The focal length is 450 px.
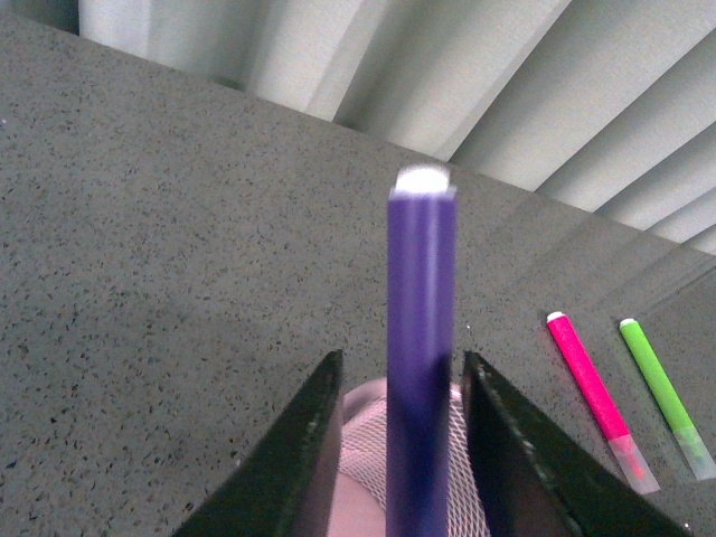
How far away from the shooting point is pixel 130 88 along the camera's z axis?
29.9 cm

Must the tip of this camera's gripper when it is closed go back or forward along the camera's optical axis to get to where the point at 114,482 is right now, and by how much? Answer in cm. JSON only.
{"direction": "forward", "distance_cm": 6.4}

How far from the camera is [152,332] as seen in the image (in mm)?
207

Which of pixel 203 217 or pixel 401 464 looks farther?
pixel 203 217

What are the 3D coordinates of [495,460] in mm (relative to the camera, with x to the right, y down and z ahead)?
(25, 34, 81)

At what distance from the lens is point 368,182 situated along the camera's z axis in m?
0.363

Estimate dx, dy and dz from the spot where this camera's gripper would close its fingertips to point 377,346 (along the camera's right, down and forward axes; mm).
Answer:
(3, 21, 163)

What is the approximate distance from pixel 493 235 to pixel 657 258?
292 millimetres

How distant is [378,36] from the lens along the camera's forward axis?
35.1 cm

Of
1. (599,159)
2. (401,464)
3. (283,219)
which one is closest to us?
(401,464)

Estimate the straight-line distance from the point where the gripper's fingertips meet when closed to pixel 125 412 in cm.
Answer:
13.6

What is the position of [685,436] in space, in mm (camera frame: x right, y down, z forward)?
(258, 127, 348)

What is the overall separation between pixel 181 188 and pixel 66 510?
0.577 feet

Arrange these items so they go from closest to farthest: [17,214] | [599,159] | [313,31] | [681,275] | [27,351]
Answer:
[27,351] < [17,214] < [313,31] < [599,159] < [681,275]

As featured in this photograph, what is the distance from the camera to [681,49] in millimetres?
356

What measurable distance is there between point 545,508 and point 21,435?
0.180 meters

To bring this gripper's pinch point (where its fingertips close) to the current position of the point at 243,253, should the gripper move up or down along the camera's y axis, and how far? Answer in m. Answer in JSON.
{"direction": "up", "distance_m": 0.034}

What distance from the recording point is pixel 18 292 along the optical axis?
0.191 m

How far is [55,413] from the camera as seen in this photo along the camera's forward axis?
17.0cm

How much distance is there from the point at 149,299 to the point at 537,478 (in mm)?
198

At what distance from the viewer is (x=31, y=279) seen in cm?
19.6

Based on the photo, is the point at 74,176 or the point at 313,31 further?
the point at 313,31

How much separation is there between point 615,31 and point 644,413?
0.306 meters

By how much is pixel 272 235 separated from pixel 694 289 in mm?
548

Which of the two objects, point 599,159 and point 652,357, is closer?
point 652,357

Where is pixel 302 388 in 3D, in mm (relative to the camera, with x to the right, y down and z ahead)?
(-10, 21, 84)

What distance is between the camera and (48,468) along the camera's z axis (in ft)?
0.523
